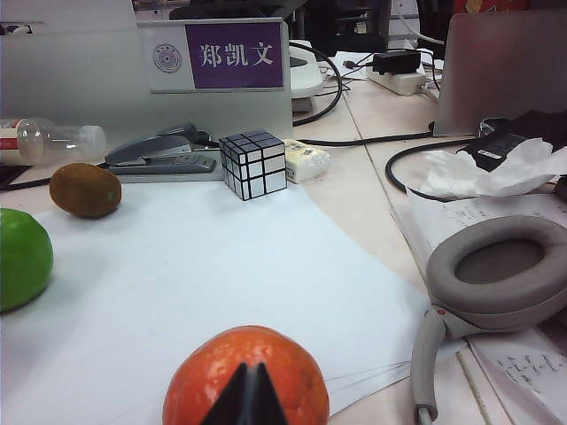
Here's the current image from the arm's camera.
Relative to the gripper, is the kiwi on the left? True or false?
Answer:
True.
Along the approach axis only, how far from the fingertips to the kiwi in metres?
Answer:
0.297 metres.
